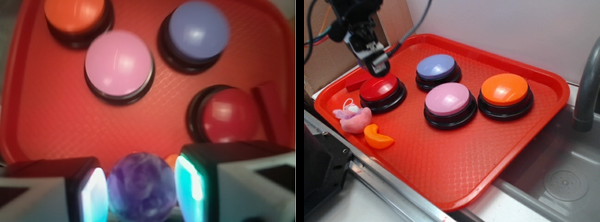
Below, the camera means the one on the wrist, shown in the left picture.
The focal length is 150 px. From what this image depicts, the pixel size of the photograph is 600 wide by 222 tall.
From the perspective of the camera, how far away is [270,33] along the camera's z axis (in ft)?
0.691

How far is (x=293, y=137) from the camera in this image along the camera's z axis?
0.649 feet

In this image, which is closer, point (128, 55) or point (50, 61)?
point (128, 55)

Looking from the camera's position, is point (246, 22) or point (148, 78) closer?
point (148, 78)

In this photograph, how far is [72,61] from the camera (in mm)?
190

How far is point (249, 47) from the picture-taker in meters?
0.206

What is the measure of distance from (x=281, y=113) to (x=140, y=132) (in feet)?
0.640

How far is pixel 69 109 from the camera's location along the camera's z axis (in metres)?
0.190

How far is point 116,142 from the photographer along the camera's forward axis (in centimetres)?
19.3

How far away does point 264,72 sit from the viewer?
0.207 metres

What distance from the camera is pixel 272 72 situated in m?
0.208

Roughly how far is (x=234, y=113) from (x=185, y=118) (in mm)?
57

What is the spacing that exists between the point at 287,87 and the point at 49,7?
338 millimetres

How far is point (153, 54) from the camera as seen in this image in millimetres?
197

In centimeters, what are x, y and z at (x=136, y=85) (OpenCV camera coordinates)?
(-0.4, -3.0, 16.3)

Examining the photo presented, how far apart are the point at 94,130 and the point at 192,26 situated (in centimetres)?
16.7

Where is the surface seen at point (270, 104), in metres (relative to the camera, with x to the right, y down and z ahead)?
(0.174, -0.011, 0.191)

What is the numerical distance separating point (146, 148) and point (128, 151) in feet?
0.074

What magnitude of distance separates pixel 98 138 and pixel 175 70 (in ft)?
0.433

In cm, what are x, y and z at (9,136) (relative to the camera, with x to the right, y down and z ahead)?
(-16.2, 2.9, 17.6)

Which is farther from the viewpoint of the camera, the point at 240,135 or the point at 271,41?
the point at 271,41
